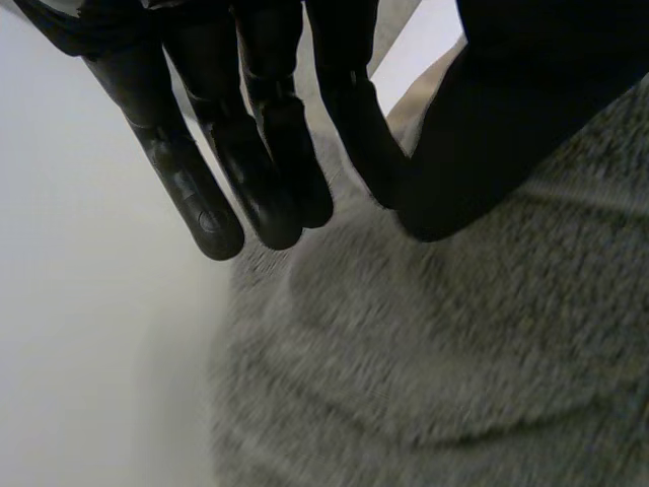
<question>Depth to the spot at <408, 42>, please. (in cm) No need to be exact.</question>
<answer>49 cm, roughly.</answer>
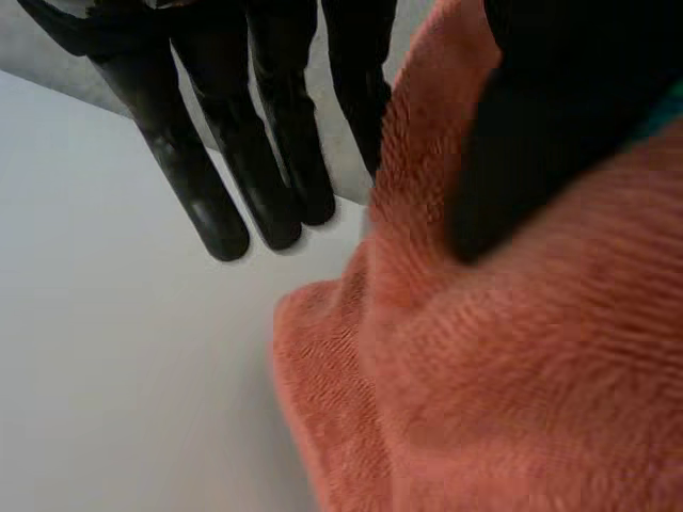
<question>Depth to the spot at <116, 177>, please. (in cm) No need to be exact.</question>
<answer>40 cm, roughly.</answer>
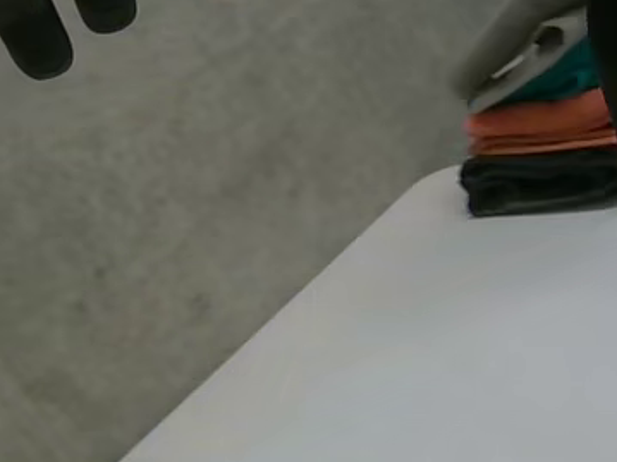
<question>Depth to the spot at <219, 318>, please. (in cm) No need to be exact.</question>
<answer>79 cm, roughly.</answer>
